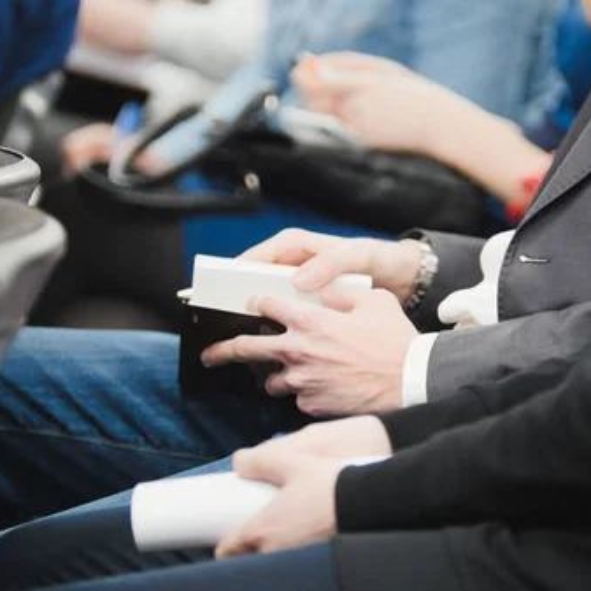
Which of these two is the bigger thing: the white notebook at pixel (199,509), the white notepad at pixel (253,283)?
the white notebook
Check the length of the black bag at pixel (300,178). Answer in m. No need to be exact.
0.4 meters
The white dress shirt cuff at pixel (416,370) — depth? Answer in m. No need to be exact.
1.5 meters
